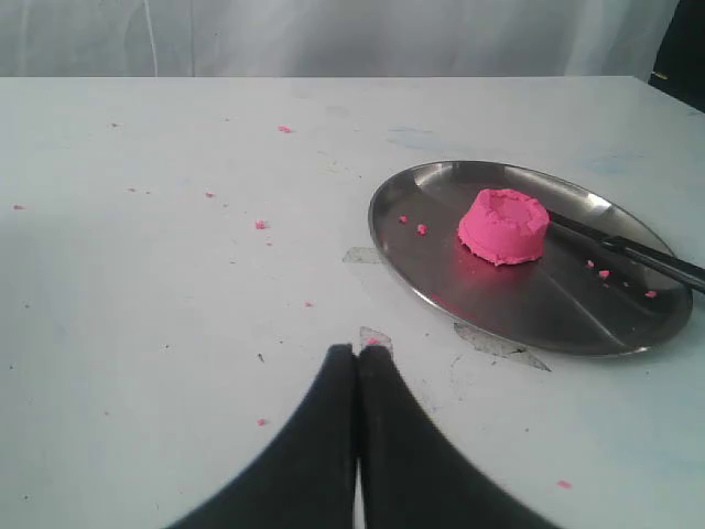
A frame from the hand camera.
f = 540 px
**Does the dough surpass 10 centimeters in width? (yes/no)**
no

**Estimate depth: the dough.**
approx. 42.0 centimeters

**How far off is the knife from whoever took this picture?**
approx. 43.5 centimeters

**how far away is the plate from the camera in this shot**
approx. 39.6 centimeters

